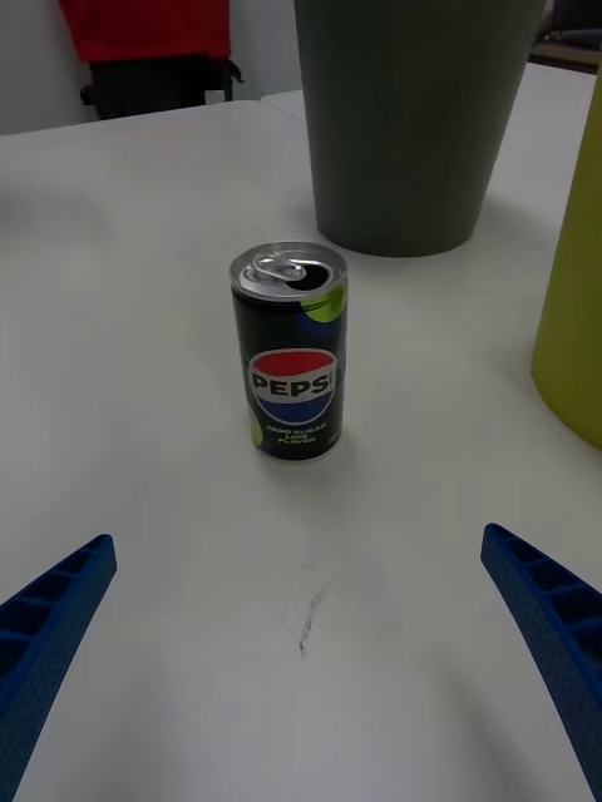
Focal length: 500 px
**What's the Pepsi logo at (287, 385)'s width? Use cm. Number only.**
4.0

